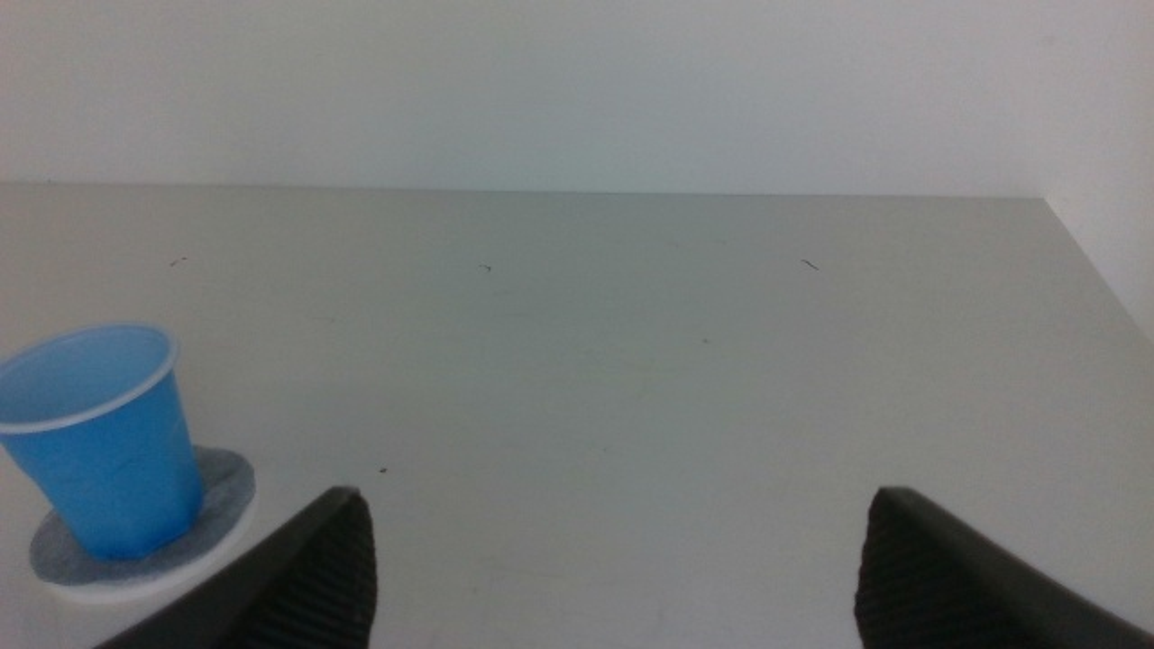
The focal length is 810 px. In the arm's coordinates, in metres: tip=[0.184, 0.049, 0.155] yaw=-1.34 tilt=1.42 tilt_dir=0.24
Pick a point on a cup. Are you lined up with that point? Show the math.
Cup: at (94, 431)
Spot straight below the gripper: below the image
Gap right in the image ≈ -0.180 m
Gap up in the image ≈ 0.142 m
Image right, in the arm's axes = (cos(yaw), sin(yaw)) = (cos(-1.34), sin(-1.34)) = (0.229, -0.973)
Image up, in the arm's axes = (-sin(yaw), cos(yaw)) = (0.973, 0.229)
Move = gap right * image right + gap up * image up = -0.180 * (0.229, -0.973) + 0.142 * (0.973, 0.229) = (0.097, 0.208) m
Target = tip + move = (0.184, 0.049) + (0.097, 0.208) = (0.281, 0.257) m
Length of the move = sqrt(0.097^2 + 0.208^2) = 0.230 m
Lined up (within 0.02 m)? 0.230 >= 0.02, so no
